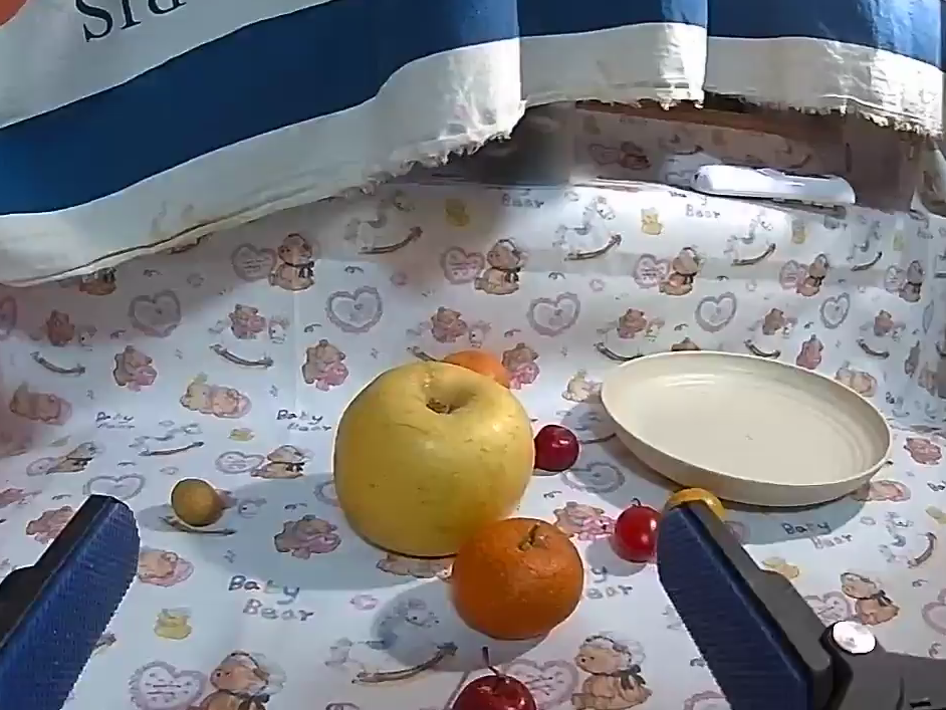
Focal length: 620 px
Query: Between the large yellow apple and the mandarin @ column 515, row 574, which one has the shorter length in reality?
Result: The mandarin
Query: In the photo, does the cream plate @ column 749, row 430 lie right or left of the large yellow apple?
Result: Right
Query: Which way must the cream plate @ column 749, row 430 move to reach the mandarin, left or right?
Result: Left
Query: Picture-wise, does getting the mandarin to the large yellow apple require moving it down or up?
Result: Up
